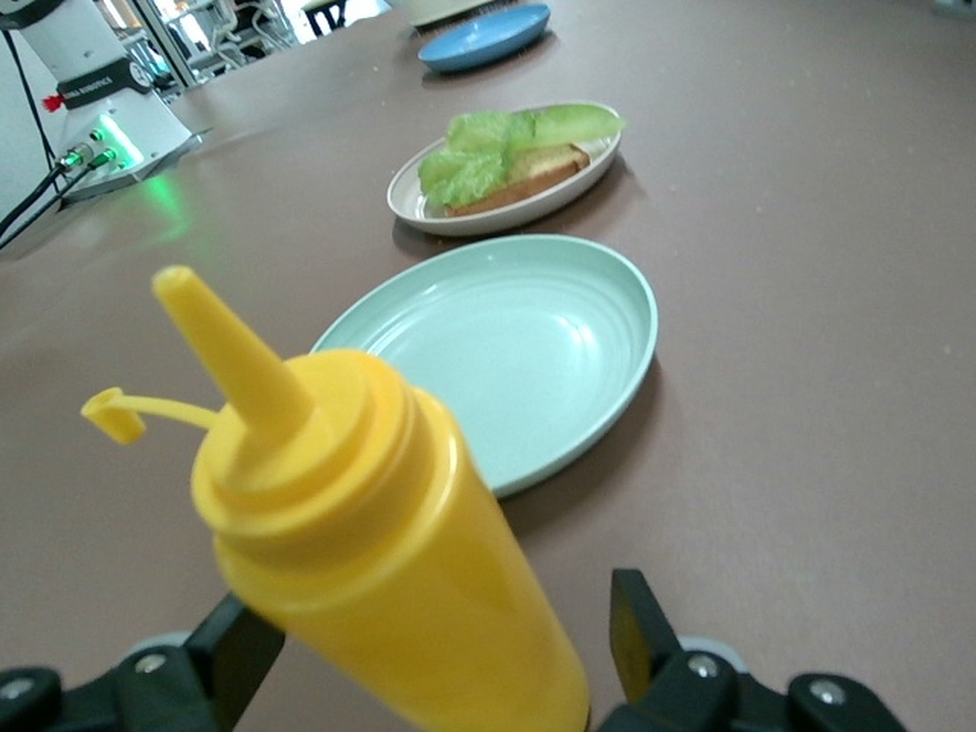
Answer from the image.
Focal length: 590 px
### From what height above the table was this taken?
about 8.1 inches

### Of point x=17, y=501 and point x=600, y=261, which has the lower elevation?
point x=17, y=501

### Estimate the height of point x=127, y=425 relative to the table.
about 5.2 inches

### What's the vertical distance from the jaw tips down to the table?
about 2.5 inches

